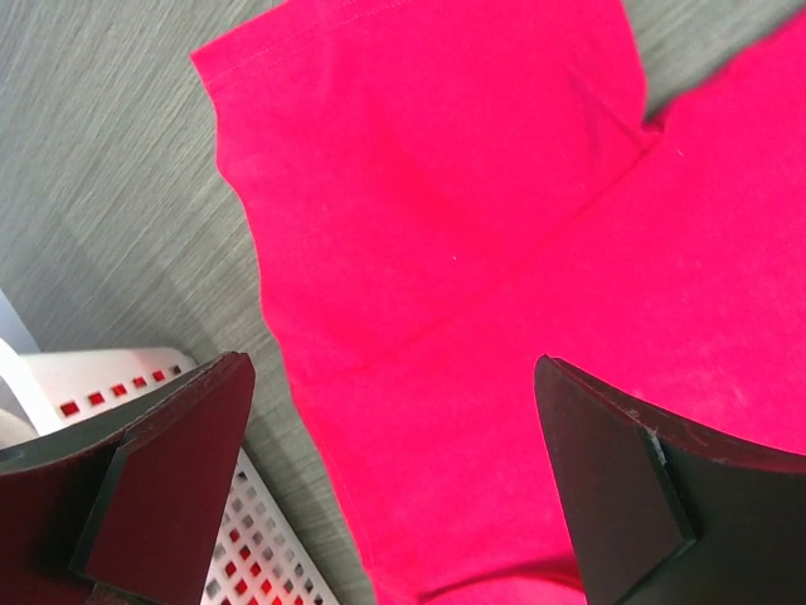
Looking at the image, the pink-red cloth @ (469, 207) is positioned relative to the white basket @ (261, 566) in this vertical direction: up.
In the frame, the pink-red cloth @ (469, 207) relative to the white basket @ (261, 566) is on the right.
